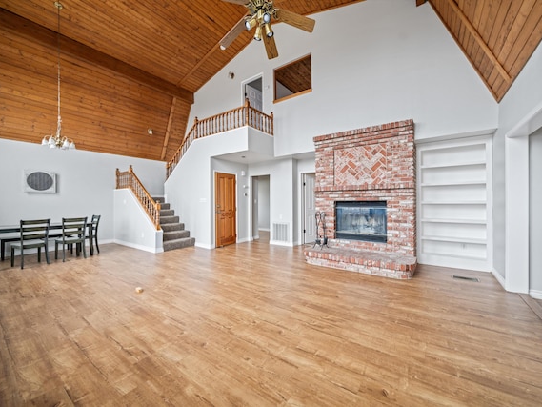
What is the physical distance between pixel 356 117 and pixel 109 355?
5.56 meters

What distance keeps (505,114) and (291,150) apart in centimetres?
410

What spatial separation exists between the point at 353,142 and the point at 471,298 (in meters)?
3.35

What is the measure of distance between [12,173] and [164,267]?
4976 mm

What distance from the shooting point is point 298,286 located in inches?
142

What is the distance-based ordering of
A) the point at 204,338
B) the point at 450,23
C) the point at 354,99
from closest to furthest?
the point at 204,338
the point at 450,23
the point at 354,99

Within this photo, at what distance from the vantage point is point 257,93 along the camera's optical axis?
849cm

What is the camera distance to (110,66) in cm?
630

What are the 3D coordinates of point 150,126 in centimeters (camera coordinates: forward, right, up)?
(812, -405, 262)

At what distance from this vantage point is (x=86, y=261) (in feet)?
17.4

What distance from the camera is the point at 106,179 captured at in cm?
774

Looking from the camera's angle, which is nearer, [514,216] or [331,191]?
[514,216]

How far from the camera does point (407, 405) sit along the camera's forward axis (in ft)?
4.85

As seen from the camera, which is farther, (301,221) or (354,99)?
(301,221)

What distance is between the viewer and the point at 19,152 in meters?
6.17

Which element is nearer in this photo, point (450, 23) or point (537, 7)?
point (537, 7)

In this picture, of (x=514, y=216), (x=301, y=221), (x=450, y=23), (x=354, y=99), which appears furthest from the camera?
(x=301, y=221)

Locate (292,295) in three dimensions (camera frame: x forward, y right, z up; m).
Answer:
(3.29, 0.31, -1.27)

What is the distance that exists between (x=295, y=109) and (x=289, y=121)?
353mm

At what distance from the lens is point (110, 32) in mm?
5694

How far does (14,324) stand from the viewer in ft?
8.46

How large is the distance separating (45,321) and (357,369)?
3.24m

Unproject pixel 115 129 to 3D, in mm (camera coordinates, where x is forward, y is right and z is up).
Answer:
(7421, -4778, 2295)
